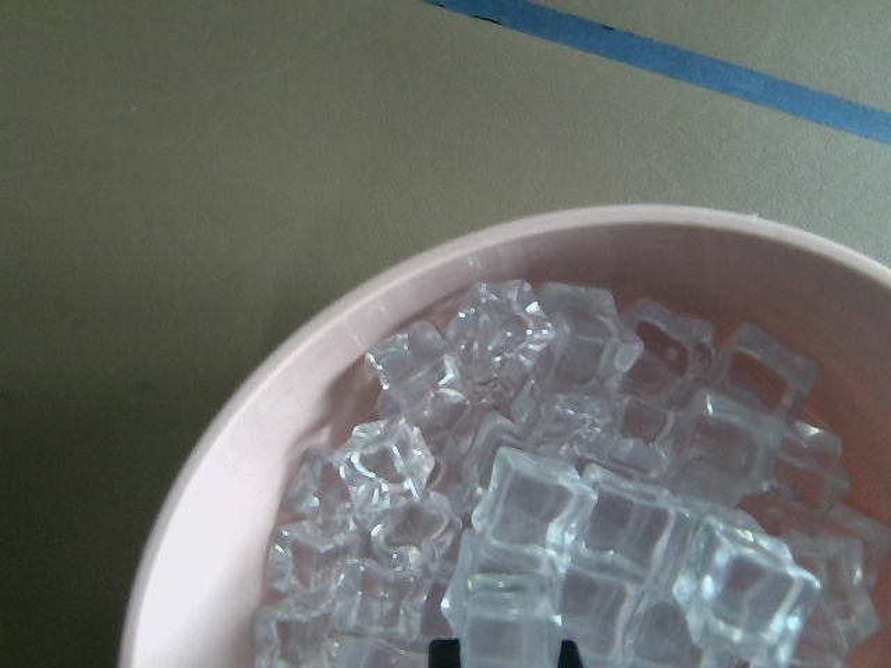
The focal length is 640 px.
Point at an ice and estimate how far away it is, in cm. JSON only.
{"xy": [384, 458], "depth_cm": 16.9}
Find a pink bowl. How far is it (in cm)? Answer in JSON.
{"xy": [726, 267], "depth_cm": 14.0}
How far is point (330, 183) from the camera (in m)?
0.214
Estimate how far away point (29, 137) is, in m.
0.212
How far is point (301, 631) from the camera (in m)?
0.173
